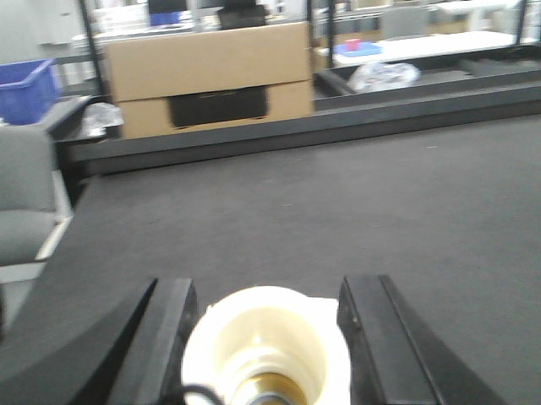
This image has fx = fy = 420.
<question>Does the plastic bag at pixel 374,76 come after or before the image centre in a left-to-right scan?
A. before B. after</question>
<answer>B. after</answer>
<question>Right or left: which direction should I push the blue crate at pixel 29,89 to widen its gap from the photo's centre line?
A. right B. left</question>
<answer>B. left</answer>
